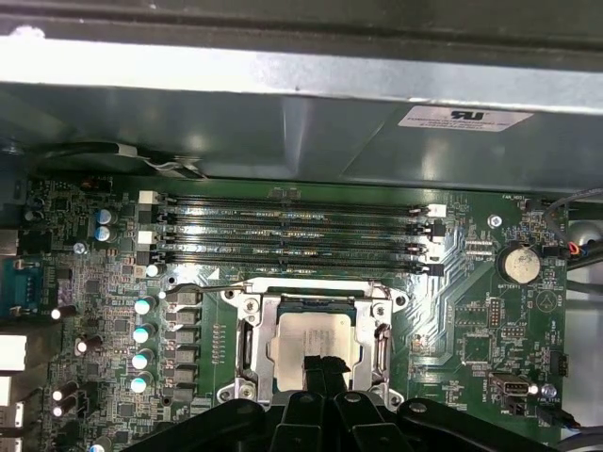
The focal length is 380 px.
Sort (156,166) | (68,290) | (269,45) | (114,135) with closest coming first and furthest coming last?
(269,45)
(114,135)
(156,166)
(68,290)

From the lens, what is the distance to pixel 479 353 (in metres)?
0.209

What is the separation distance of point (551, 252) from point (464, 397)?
0.310 feet

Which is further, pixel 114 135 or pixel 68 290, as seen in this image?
pixel 68 290

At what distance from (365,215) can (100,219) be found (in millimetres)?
141

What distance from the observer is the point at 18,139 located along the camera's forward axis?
0.463 ft

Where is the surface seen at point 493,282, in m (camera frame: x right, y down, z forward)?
(0.109, 0.029, 0.209)

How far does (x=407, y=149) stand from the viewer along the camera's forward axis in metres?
0.133

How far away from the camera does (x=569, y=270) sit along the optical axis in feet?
0.735

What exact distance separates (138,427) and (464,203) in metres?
0.218

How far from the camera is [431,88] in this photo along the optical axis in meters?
0.058

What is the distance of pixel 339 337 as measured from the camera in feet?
0.651

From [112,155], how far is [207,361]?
0.116m

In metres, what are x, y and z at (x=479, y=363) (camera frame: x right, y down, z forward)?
(0.101, 0.075, 0.209)

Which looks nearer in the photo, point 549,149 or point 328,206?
point 549,149

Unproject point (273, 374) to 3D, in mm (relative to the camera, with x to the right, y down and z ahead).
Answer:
(-14, 77, 198)

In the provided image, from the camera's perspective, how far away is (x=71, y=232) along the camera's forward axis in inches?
7.97

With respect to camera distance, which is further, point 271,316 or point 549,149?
point 271,316

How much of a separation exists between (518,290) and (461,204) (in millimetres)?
59

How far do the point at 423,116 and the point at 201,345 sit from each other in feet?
0.542

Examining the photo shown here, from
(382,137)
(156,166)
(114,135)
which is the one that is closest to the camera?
(382,137)

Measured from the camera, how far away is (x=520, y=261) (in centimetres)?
20.4

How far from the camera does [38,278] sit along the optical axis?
0.655 feet
